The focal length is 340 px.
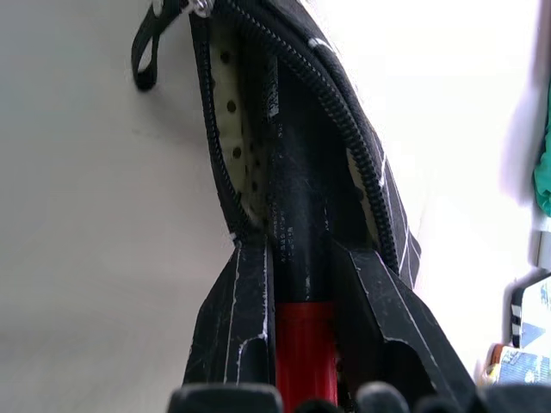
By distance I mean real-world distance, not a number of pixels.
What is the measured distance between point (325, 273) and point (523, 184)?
1.371ft

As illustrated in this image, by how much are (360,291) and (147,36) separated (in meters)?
0.131

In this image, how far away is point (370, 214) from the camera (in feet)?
0.299

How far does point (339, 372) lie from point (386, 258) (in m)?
0.032

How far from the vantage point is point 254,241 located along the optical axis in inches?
3.49

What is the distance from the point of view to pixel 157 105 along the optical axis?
0.154 meters

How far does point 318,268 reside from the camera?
0.088 metres

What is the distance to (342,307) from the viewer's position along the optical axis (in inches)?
3.10

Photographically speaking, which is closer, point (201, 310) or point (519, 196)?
point (201, 310)

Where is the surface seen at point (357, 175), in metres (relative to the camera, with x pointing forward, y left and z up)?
(0.091, -0.023, 0.008)

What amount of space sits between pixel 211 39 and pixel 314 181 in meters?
0.053

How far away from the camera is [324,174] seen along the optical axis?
0.095 m

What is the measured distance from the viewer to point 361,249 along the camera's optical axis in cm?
8.3

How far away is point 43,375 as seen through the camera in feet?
0.432

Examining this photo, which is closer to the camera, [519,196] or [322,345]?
[322,345]

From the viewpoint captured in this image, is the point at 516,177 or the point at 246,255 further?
the point at 516,177

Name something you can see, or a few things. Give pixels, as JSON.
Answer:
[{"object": "black zipper-pull strap", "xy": [148, 52]}]

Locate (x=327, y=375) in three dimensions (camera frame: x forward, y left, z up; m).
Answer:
(0.084, -0.014, -0.042)
